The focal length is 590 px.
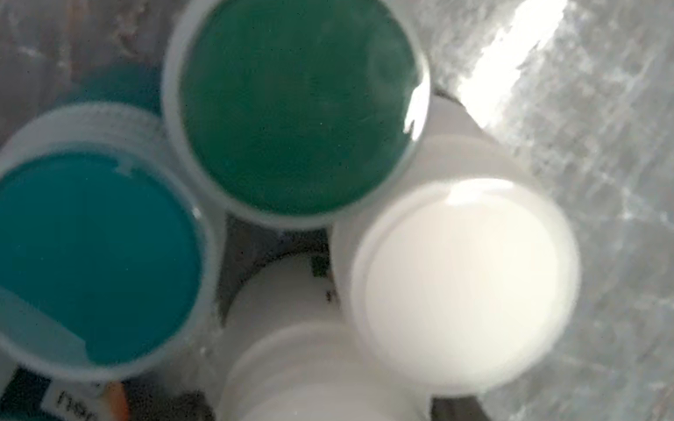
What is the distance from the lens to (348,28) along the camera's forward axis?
6.7 cm

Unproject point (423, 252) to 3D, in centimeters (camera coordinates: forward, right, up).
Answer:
(8.2, 1.1, -0.5)

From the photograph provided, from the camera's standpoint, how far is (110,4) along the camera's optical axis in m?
0.092

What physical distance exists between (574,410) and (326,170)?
0.098 metres

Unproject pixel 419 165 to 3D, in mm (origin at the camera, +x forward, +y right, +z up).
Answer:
(84, 11, 6)

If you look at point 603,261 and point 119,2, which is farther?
point 603,261

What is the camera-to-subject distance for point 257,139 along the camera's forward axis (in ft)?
0.235

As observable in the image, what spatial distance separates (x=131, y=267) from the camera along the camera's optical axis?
3.02 inches

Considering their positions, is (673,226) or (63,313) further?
(673,226)

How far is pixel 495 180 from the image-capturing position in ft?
0.266

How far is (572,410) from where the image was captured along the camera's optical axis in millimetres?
143

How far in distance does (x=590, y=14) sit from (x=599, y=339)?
0.218 feet

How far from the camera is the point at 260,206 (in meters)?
0.076

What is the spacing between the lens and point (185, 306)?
80 millimetres

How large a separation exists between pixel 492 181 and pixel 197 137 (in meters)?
0.039

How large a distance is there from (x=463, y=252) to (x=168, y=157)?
41 mm

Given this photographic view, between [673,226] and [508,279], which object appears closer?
[508,279]

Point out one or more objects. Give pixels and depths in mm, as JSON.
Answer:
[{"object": "dark green can", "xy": [300, 89], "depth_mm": 69}]
